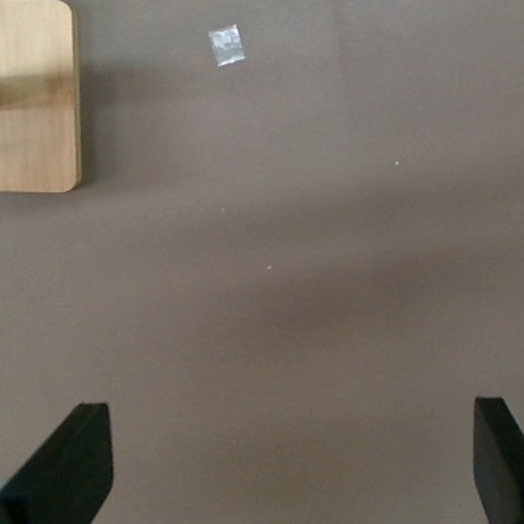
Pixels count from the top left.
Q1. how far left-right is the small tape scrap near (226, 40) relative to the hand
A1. Left by 81 millimeters.

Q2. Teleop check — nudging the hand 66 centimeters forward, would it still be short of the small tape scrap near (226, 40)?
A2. No.

